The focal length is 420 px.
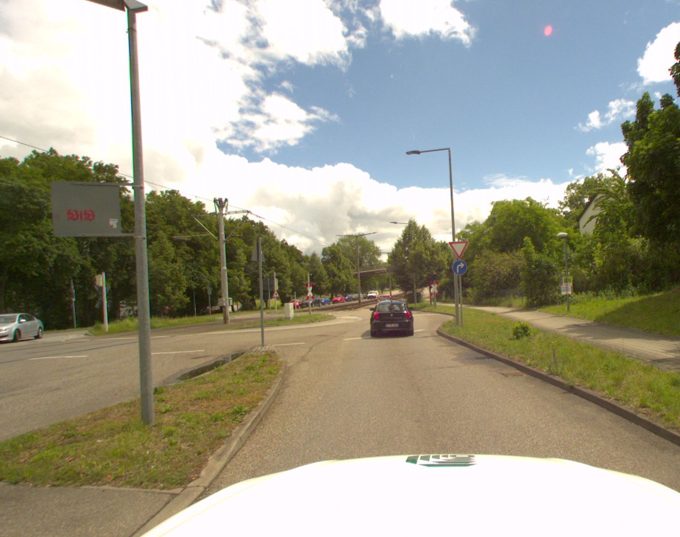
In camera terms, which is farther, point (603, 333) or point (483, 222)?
point (483, 222)

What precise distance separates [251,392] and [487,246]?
37841mm

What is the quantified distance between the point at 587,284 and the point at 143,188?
83.1 ft

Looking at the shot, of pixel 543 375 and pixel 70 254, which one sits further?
pixel 70 254

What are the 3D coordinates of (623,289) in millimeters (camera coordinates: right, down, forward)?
(16833, 1142, 22065)

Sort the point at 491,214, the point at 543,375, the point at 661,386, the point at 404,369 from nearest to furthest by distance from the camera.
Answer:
the point at 661,386, the point at 543,375, the point at 404,369, the point at 491,214

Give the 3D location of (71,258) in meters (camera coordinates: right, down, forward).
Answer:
(-20.95, -0.62, 40.32)

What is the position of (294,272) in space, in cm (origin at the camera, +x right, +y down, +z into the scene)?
(-662, 72, 7304)

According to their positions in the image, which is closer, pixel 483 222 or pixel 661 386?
pixel 661 386

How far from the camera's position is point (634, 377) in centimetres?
555

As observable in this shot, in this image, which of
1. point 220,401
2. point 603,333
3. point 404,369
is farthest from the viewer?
point 603,333

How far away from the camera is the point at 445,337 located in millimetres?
14929

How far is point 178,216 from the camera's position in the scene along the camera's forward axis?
56.0 m

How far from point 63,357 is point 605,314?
1828 cm

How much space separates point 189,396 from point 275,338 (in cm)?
1093

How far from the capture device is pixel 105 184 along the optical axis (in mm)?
5394

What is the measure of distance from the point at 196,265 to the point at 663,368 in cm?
5493

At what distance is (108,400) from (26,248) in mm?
34272

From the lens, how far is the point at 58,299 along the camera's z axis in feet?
148

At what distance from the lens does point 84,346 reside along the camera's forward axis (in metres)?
18.5

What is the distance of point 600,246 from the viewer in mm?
27053

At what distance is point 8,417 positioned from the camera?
6.99 metres

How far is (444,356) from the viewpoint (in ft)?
34.1
